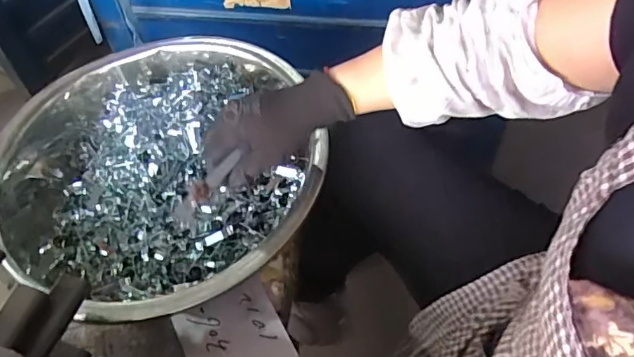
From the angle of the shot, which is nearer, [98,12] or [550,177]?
[550,177]

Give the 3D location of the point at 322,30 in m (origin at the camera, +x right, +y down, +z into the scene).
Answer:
(0.009, -0.271, 0.919)

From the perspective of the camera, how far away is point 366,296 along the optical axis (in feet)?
3.296

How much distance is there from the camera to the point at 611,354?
0.213 meters

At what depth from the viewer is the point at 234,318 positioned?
546 millimetres

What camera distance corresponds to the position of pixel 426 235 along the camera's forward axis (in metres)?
0.609

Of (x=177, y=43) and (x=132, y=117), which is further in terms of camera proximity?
(x=177, y=43)

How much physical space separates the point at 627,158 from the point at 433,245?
1.183ft

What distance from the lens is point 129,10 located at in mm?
942

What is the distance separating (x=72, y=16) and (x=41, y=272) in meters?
1.120

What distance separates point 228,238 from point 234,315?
0.084 metres

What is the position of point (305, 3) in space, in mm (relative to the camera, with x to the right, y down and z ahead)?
(-21, -312, 891)

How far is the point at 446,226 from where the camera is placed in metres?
0.602

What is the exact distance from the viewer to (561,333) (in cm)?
25.3

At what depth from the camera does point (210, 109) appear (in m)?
0.575

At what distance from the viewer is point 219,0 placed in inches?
35.61

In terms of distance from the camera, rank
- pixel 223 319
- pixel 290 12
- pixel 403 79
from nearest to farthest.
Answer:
pixel 403 79 < pixel 223 319 < pixel 290 12

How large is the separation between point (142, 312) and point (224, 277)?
0.249 ft

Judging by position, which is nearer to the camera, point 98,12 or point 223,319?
point 223,319

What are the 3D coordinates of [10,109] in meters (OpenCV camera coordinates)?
(-0.970, -0.217, 1.532)

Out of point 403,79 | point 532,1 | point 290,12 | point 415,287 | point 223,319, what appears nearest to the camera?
point 532,1

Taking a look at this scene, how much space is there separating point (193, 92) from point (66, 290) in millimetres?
264

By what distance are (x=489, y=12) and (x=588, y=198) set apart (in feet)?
0.670
